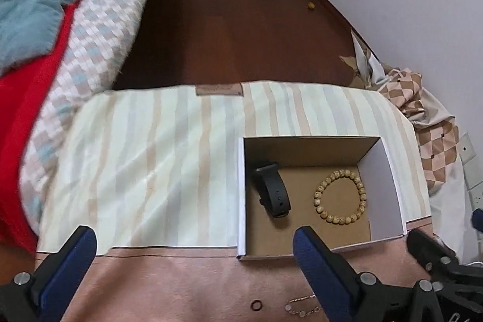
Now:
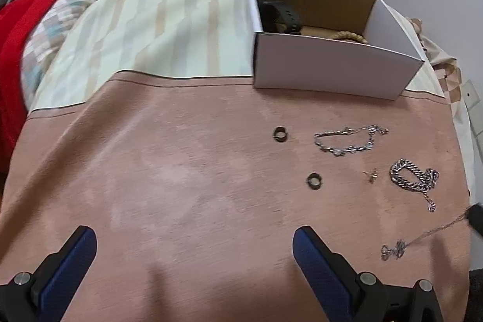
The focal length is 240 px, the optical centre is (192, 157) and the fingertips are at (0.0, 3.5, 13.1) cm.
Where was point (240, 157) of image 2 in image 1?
out of view
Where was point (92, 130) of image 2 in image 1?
[99, 298]
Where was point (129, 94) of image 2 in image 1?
[127, 268]
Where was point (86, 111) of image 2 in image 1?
[91, 282]
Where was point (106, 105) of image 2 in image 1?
[107, 280]
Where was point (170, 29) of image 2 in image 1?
[161, 189]
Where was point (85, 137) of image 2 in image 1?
[94, 303]
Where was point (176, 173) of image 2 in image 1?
out of view
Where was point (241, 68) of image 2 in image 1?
[228, 238]
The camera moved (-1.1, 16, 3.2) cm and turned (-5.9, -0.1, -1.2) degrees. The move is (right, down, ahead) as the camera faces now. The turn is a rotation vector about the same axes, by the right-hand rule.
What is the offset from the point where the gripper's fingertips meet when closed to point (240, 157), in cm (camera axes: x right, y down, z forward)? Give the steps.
In image 1: out of view, so can't triangulate
Depth by eye ≈ 20.1 cm
Right of the camera = (x − centre x) × depth ÷ focal length = (240 − 192) × 20.1 ÷ 240 = 4.0 cm
Down from the camera = (y − centre y) × depth ÷ focal length = (157 − 157) × 20.1 ÷ 240 = 0.0 cm
From the fingertips = (right, down, depth) − fingertips = (4.0, 0.0, 20.1) − (0.0, 3.5, 13.1) = (4.0, -3.5, 7.0) cm
Between the fingers? no
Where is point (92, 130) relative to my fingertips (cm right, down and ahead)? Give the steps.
In image 1: (99, 298)
Lens distortion: too large to triangulate
Depth by eye ≈ 21.5 cm
Right of the camera ≈ -9.6 cm
Down from the camera ≈ -2.6 cm
From the fingertips = (right, down, depth) − fingertips = (-9.6, -2.6, 21.5) − (0.0, 3.5, 13.1) = (-9.6, -6.1, 8.4) cm
Between the fingers? no
